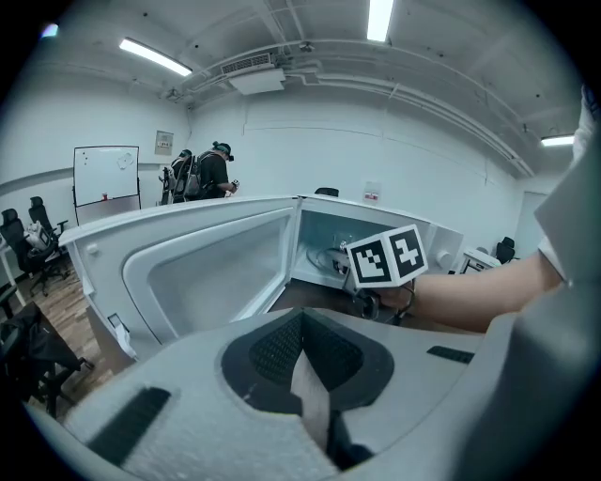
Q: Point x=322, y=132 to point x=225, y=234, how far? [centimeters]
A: ~267.4 centimeters
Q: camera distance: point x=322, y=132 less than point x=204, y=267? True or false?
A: false
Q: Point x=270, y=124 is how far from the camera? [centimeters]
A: ~219.4 centimeters
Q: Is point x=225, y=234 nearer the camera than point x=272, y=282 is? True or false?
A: true
